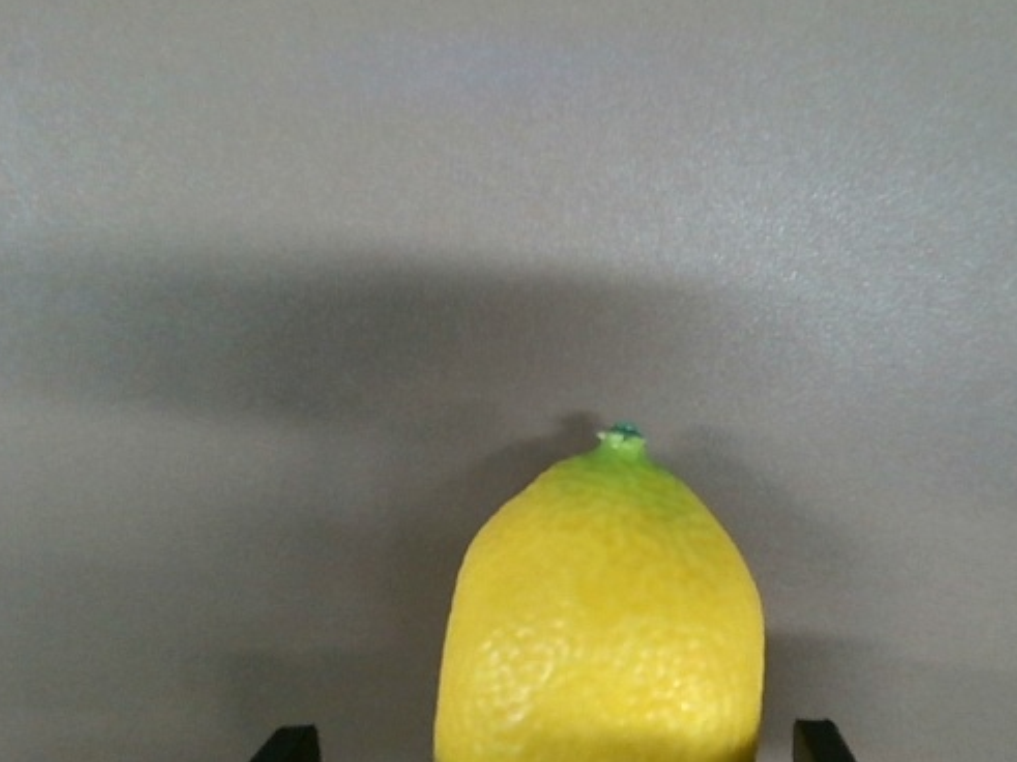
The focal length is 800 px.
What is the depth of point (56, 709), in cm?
18.1
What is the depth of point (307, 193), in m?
0.161
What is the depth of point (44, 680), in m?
0.180
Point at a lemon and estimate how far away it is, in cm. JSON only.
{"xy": [599, 696], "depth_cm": 11.8}
